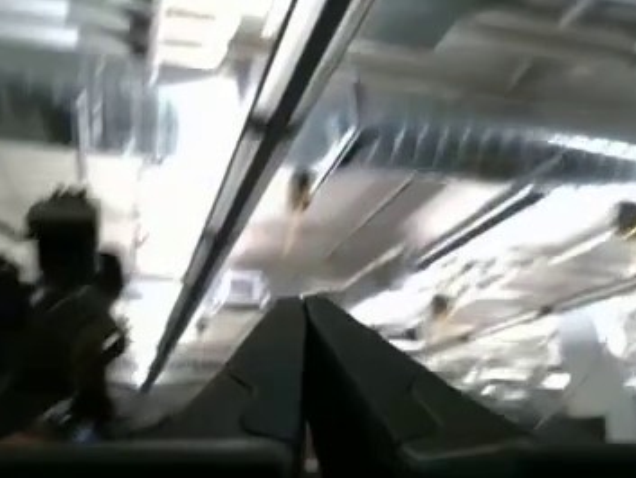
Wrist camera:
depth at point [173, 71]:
2.39m
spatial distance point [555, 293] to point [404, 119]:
3.30m
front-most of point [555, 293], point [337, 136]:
Point [337, 136]
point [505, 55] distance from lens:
2.85m
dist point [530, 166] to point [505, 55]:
0.69m
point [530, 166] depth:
3.28m
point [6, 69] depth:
2.29m
